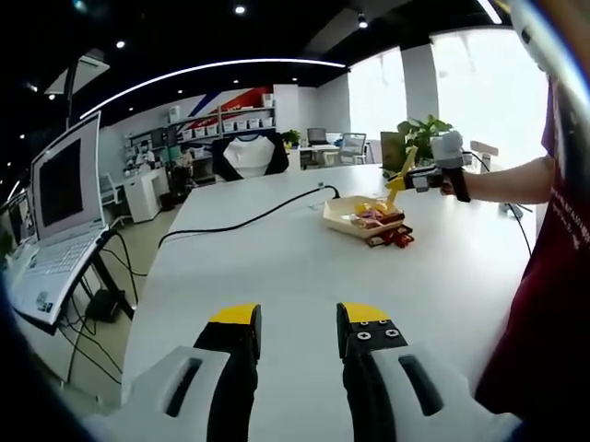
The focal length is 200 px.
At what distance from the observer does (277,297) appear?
0.880 ft

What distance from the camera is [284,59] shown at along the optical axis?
269.8 centimetres

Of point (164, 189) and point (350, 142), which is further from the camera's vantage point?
point (164, 189)

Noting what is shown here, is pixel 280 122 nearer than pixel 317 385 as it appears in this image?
No

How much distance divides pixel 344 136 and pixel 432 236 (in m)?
2.775

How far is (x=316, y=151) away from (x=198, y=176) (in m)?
2.828

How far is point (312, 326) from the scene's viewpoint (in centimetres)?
21.8

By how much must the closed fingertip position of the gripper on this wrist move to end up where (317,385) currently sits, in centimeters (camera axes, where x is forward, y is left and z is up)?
(1.9, -2.0, -12.0)

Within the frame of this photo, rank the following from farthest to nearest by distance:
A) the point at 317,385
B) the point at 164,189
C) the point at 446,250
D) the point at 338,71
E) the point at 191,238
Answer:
1. the point at 338,71
2. the point at 164,189
3. the point at 191,238
4. the point at 446,250
5. the point at 317,385

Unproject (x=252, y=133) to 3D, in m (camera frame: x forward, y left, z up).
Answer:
(4.289, 1.179, 2.088)

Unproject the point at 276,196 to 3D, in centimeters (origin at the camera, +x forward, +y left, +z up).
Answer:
(70.8, 9.0, 8.2)

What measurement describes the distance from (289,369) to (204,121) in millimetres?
5240

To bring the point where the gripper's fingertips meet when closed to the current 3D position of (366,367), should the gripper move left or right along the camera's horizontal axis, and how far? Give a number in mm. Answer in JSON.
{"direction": "right", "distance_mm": 25}

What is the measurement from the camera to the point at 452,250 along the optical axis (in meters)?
0.326

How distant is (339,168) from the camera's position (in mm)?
1154

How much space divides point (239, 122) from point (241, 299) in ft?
15.684

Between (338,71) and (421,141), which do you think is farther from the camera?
(338,71)

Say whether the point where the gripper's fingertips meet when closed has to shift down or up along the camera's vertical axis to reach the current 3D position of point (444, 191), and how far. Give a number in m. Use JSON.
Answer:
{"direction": "up", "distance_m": 0.109}

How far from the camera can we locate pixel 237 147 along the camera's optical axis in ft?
3.541

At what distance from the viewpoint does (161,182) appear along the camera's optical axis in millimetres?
2941

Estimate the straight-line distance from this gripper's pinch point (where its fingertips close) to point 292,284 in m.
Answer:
0.176

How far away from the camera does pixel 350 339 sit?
0.222 feet

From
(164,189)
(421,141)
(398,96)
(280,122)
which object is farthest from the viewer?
(280,122)

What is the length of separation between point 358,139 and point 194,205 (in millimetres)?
2631

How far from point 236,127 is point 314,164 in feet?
7.436

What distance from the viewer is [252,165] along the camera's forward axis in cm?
110.6

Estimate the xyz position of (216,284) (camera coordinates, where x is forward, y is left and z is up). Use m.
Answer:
(0.293, 0.143, -0.110)
